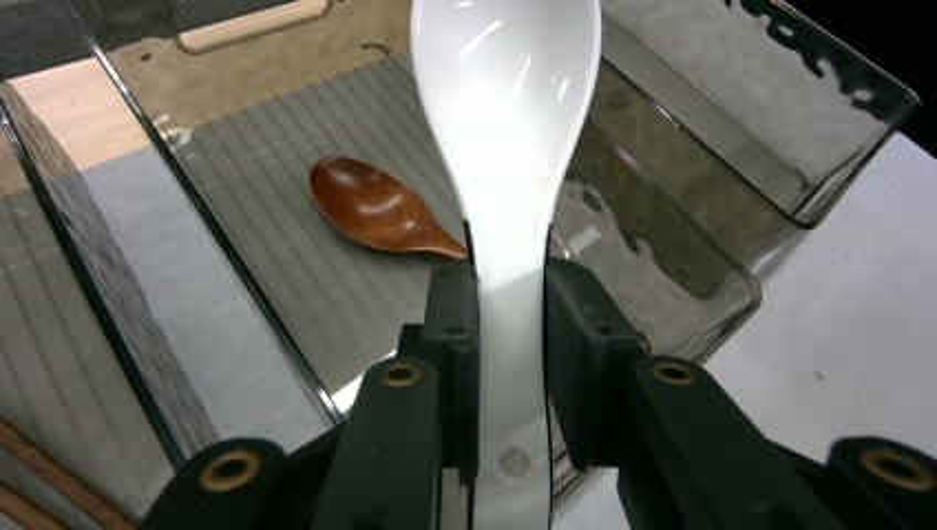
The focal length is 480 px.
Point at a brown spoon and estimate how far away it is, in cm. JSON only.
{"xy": [365, 202], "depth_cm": 22.9}
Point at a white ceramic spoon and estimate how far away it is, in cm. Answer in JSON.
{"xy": [504, 51], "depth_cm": 9.2}
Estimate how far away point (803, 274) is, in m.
0.29
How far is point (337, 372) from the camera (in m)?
0.21
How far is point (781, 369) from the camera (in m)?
0.26
